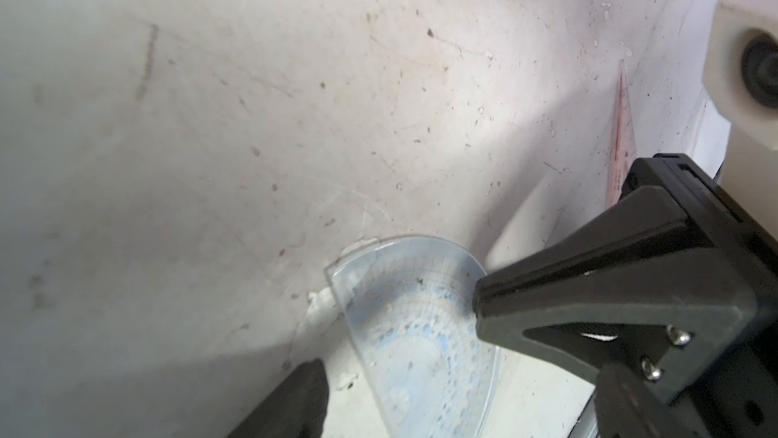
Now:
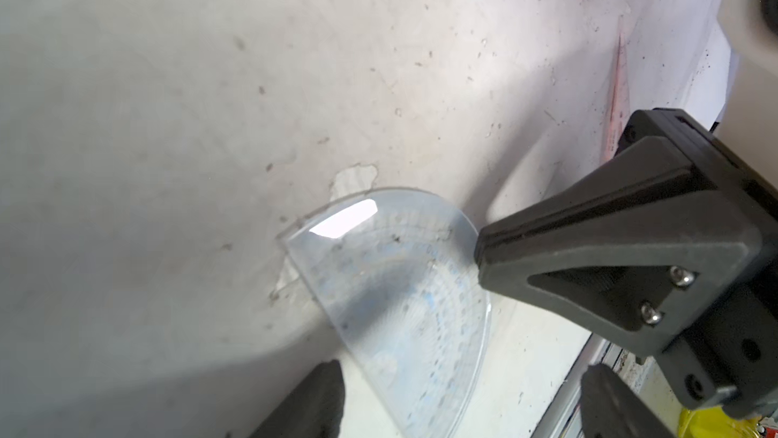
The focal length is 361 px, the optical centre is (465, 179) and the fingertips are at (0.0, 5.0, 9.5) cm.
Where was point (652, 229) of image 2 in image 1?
[643, 289]
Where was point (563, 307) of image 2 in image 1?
[562, 359]
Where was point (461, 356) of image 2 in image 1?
[467, 404]
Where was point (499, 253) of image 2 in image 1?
[493, 306]
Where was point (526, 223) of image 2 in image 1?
[521, 276]
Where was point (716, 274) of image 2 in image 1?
[712, 335]
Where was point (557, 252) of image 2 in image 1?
[549, 308]
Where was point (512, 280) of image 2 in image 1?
[507, 333]
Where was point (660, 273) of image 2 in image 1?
[656, 330]
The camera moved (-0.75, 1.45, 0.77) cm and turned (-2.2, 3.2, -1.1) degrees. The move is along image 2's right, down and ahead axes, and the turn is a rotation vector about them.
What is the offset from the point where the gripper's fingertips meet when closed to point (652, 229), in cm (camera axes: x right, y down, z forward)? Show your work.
In image 1: (643, 289)
Lens distortion: small, but non-square pixels can throw off triangulation
Depth by eye ≈ 11.4 cm
Right of the camera = (x - centre x) · depth / focal length = (652 - 465) · 11.4 / 361 = 5.9 cm
Down from the camera = (y - centre y) · depth / focal length = (229 - 179) · 11.4 / 361 = 1.6 cm
Offset = (right, down, depth) - fingertips = (5.9, 1.6, 11.4) - (0.0, 5.0, 9.5) = (5.9, -3.4, 1.9) cm
Between the fingers? no
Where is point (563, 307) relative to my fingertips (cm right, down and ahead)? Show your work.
In image 1: (562, 359)
Lens distortion: small, but non-square pixels can throw off triangulation
Depth by eye ≈ 13.6 cm
Right of the camera ≈ 3.7 cm
Down from the camera ≈ 4.5 cm
Offset = (right, down, depth) - fingertips = (3.7, 4.5, 13.6) - (0.0, 5.0, 9.5) = (3.7, -0.5, 4.1) cm
Between the fingers? no
